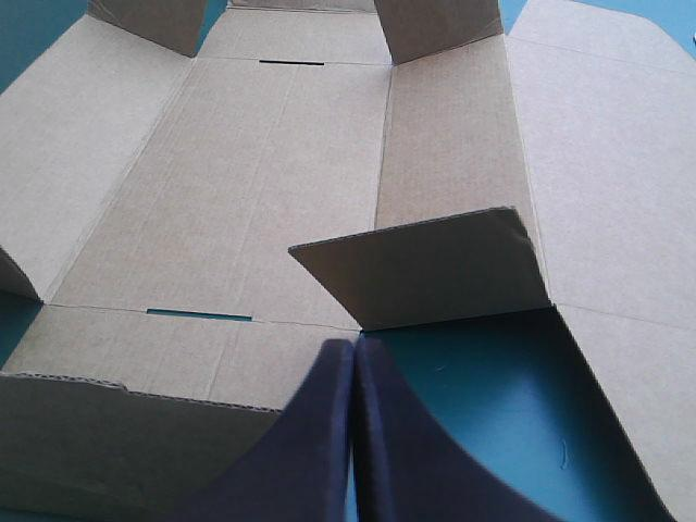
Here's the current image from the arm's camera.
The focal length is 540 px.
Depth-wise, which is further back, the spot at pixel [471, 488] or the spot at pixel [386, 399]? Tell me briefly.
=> Farther: the spot at pixel [386, 399]
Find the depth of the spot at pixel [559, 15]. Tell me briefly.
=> Estimated at 19 in.
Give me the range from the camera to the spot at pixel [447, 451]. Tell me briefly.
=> 3 in, roughly.
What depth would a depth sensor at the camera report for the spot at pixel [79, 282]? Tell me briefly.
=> Roughly 12 in.
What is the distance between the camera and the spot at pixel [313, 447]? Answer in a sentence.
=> It's roughly 3 in from the lens.
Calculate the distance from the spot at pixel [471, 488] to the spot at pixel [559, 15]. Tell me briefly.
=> Close to 20 in.
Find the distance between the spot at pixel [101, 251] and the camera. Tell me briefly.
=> 12 in.
